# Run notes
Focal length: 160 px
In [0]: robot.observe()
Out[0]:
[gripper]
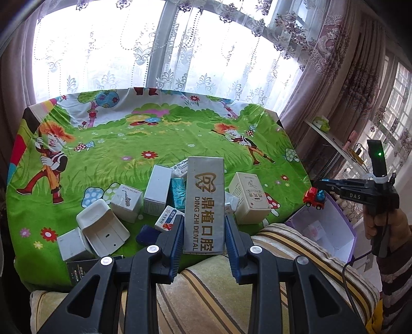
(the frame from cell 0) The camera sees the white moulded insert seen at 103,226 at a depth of 21 cm.
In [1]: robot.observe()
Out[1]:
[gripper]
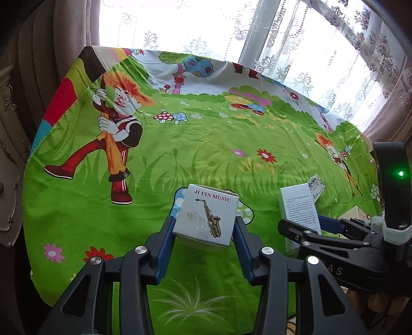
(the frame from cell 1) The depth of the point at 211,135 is 27 cm.
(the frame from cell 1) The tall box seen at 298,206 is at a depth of 17 cm.
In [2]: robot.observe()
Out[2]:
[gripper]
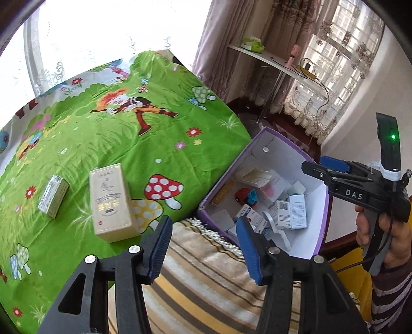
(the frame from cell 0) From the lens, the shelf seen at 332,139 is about 90 cm away.
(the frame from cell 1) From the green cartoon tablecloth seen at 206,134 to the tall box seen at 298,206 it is 19 cm.
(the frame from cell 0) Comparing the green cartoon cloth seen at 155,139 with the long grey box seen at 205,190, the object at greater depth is the green cartoon cloth.
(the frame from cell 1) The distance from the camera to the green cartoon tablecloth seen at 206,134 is 27 cm.
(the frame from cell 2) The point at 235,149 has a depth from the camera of 33 cm.
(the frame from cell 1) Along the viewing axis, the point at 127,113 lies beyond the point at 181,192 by 5 cm.
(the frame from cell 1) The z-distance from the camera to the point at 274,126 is 35 cm.
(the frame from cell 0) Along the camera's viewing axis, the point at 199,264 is 20 cm out.
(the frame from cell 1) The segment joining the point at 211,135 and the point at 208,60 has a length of 34 cm.
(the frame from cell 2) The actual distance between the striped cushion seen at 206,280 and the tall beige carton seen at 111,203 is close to 14 cm.
